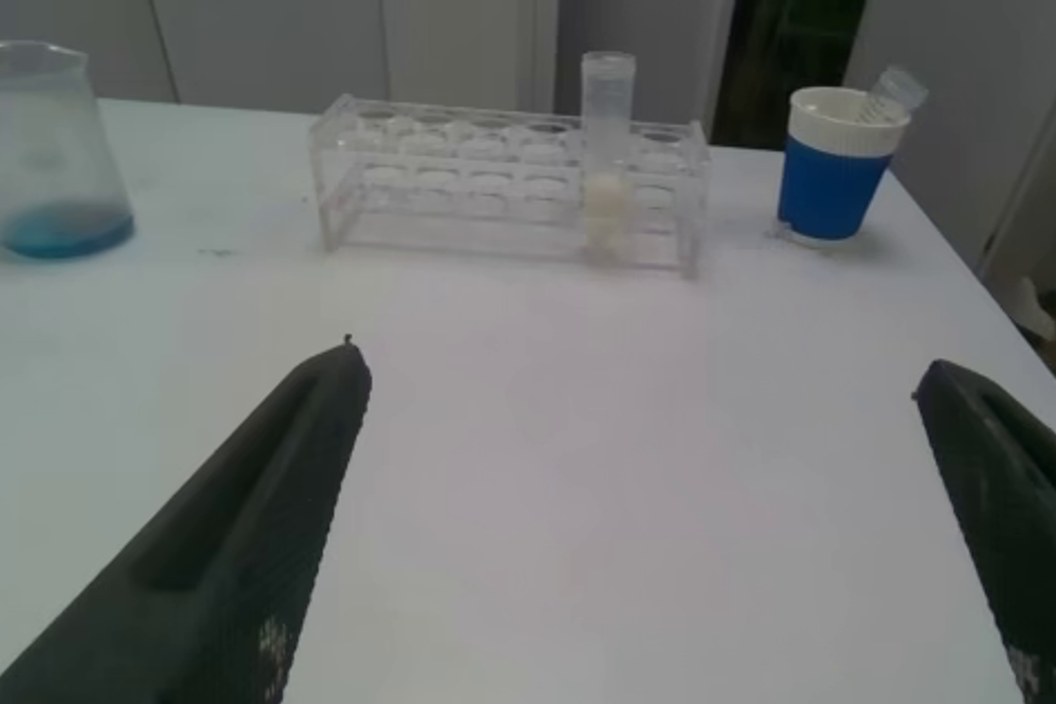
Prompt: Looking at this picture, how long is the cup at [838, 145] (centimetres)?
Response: Around 10.2 centimeters long.

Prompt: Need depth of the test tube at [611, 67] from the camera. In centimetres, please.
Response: 40.5 centimeters.

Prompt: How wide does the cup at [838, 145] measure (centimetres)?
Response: About 6.3 centimeters, judging by the image.

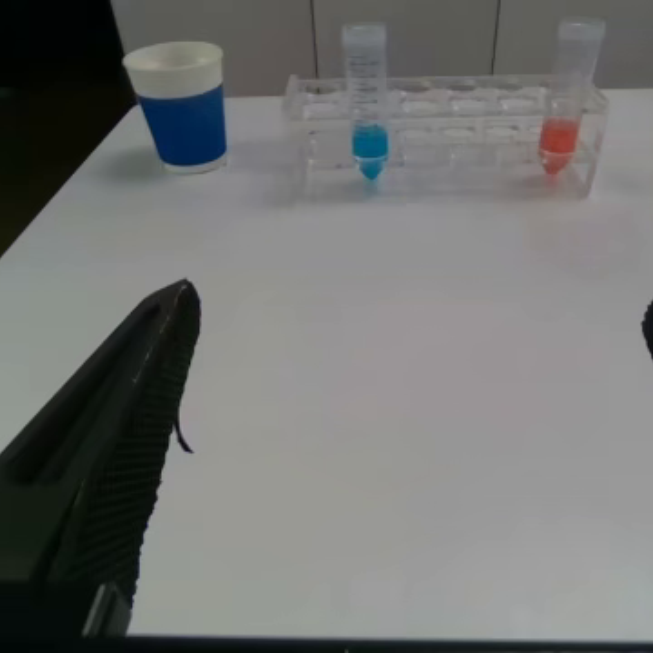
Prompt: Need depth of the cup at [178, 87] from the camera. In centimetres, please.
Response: 45.4 centimeters.

